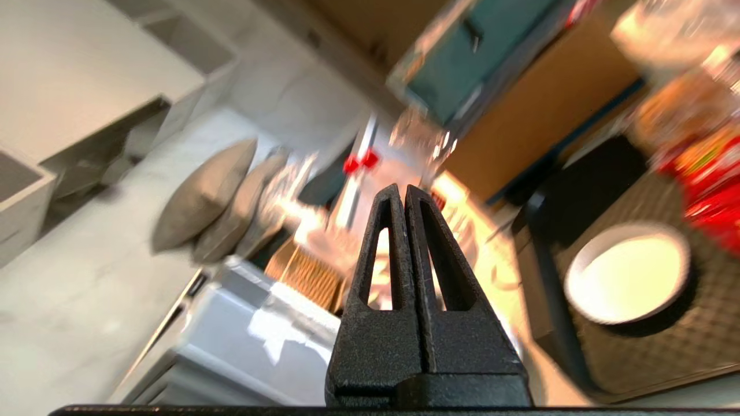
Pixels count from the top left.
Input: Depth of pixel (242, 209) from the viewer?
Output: 1482 mm
